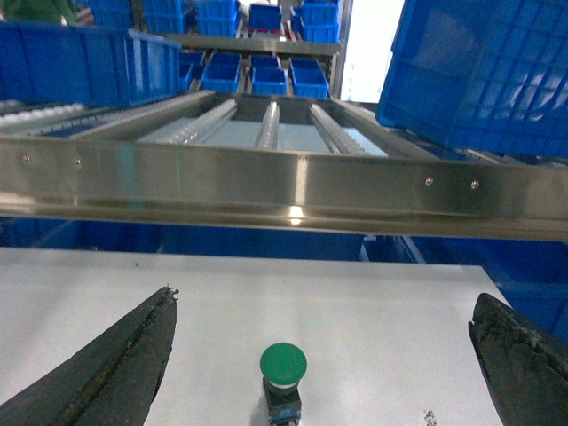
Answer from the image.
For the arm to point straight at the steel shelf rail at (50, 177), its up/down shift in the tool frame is 9.3cm down.
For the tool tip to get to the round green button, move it 1.7cm left, 16.8cm down and 11.2cm forward.
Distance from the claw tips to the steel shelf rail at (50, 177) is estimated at 43.3cm.
